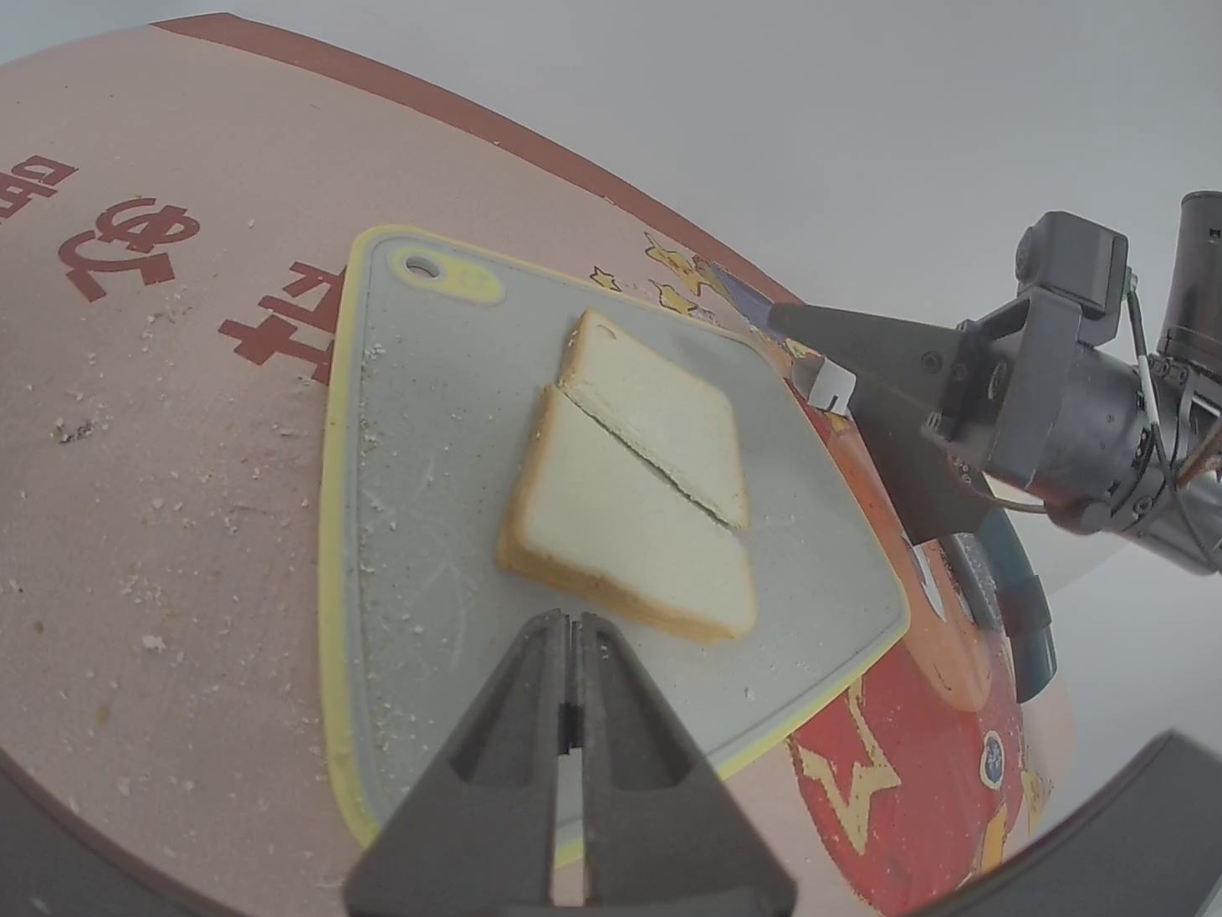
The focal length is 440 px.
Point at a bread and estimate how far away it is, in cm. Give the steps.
Position in the image: (670, 416)
Opposite edges: (571, 335), (743, 475)
Apparent size = sqrt((743 - 571)**2 + (475 - 335)**2) = 222 px
Actual size ~ 8.3 cm
Depth = focal length * actual size / apparent size = 440 * 8.3 / 222 = 16.5 cm
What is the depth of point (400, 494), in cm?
10.0
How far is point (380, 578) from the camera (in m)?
0.085
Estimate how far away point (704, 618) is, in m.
0.103
